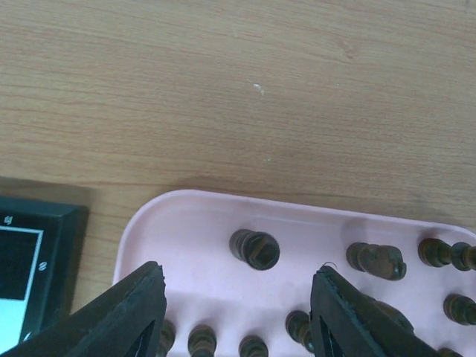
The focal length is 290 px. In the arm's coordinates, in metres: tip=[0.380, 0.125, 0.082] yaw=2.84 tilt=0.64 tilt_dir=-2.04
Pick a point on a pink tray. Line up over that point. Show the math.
Pink tray: pixel (182, 230)
Spot straight below the gripper: (226, 260)
Gap right in the image ≈ -0.025 m
Gap up in the image ≈ 0.016 m
Image right, in the arm's axes = (cos(yaw), sin(yaw)) = (cos(2.84), sin(2.84)) = (-0.955, 0.297)
Image up, in the arm's axes = (-sin(yaw), cos(yaw)) = (-0.297, -0.955)
Move = gap right * image right + gap up * image up = -0.025 * (-0.955, 0.297) + 0.016 * (-0.297, -0.955) = (0.019, -0.023) m
New position = tip + move = (0.380, 0.125) + (0.019, -0.023) = (0.399, 0.102) m
Distance to move = sqrt(0.019^2 + (-0.023)^2) = 0.030 m
Already lined up (within 0.02 m)? 0.030 >= 0.02, so no
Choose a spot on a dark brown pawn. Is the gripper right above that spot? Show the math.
Dark brown pawn: pixel (458, 306)
Spot straight below the gripper: (226, 260)
Gap right in the image ≈ 0.135 m
Gap up in the image ≈ -0.026 m
Image right, in the arm's axes = (cos(yaw), sin(yaw)) = (cos(2.84), sin(2.84)) = (-0.955, 0.297)
Image up, in the arm's axes = (-sin(yaw), cos(yaw)) = (-0.297, -0.955)
Move = gap right * image right + gap up * image up = 0.135 * (-0.955, 0.297) + (-0.026) * (-0.297, -0.955) = (-0.121, 0.065) m
New position = tip + move = (0.380, 0.125) + (-0.121, 0.065) = (0.259, 0.190) m
Distance to move = sqrt((-0.121)^2 + 0.065^2) = 0.137 m
Lined up (within 0.02 m)? 0.137 >= 0.02, so no
